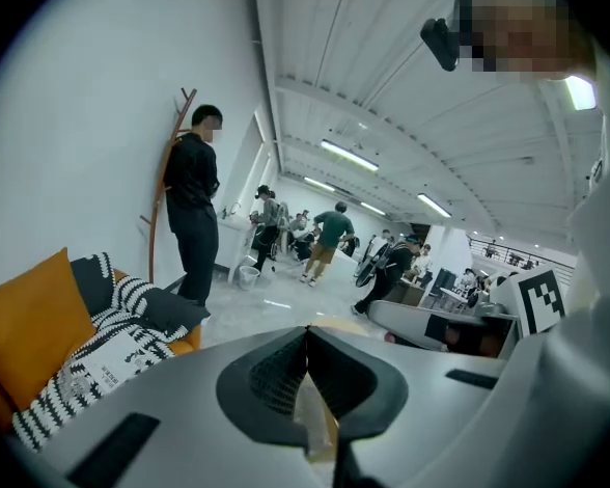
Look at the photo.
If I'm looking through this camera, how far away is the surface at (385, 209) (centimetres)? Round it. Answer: 477 cm
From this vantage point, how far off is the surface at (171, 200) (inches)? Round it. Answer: 33 in
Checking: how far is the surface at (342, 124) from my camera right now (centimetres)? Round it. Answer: 234 cm
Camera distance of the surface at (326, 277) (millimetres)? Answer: 3517 mm
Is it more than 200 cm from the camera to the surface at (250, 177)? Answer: yes
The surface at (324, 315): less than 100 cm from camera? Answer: no
